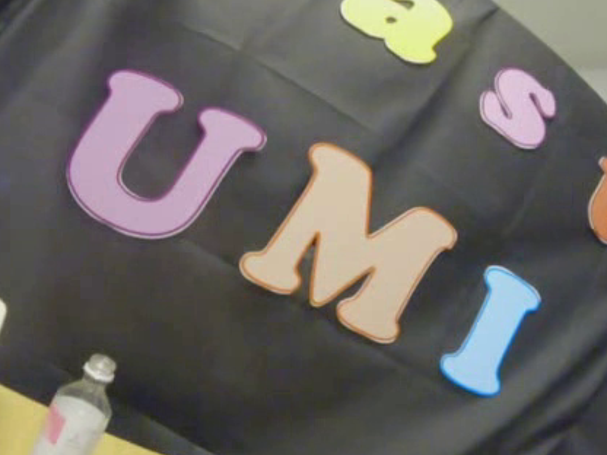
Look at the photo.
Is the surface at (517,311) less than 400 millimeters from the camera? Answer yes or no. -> No
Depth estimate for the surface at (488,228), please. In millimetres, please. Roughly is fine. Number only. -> 1034
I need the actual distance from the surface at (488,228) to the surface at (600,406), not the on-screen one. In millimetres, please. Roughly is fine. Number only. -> 663
